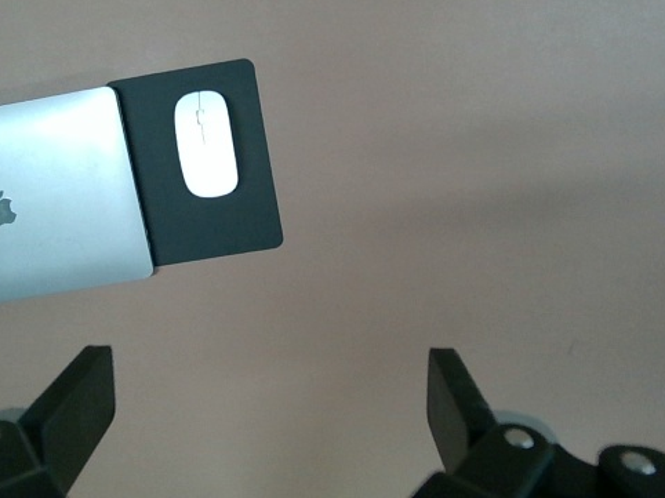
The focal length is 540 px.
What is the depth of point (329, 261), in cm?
59.5
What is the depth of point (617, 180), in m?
0.583
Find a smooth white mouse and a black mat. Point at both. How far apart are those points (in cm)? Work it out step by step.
Smooth white mouse: at (207, 142), depth ≈ 57.1 cm
Black mat: at (231, 229), depth ≈ 59.0 cm
Difference in the image plane ≈ 9.7 cm
Depth difference = 59.0 - 57.1 = 1.9 cm
Straight-line distance = sqrt(difference in the image plane^2 + depth difference^2) = sqrt(9.7^2 + 1.9^2) = 9.9 cm
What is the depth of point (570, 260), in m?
0.595
